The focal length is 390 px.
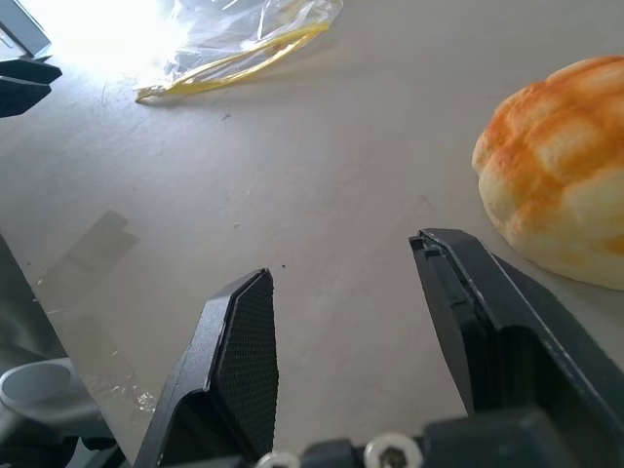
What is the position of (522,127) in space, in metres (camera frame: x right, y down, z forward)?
(0.073, -0.036, 0.131)

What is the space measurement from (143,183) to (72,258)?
0.221 feet

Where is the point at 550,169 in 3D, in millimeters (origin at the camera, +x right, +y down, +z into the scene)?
(73, -19, 116)

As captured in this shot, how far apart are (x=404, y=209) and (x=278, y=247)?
0.062 metres

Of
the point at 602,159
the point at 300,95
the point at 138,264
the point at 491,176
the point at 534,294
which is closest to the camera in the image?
the point at 534,294

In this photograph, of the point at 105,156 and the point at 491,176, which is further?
the point at 105,156

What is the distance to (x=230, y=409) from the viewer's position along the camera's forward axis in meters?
0.066

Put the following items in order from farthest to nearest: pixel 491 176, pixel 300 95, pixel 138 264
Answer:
pixel 300 95
pixel 138 264
pixel 491 176

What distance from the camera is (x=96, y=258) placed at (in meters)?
0.236

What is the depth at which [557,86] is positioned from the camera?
0.420 feet

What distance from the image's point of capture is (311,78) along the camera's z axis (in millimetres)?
273

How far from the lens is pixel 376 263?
0.160 metres

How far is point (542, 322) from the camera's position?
0.198 ft

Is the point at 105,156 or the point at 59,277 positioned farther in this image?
the point at 105,156

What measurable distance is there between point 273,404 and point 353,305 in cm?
7.1

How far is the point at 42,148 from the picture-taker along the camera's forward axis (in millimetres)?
376

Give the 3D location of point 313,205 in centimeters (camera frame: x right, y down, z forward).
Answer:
(0.3, -1.4, 19.6)

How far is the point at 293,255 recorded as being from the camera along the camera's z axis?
17.9 cm

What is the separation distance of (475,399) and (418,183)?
12.7 centimetres

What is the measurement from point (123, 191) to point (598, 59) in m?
0.273

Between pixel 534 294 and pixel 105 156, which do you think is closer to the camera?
pixel 534 294

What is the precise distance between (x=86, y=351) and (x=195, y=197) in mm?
103

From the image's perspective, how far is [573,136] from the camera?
112 millimetres
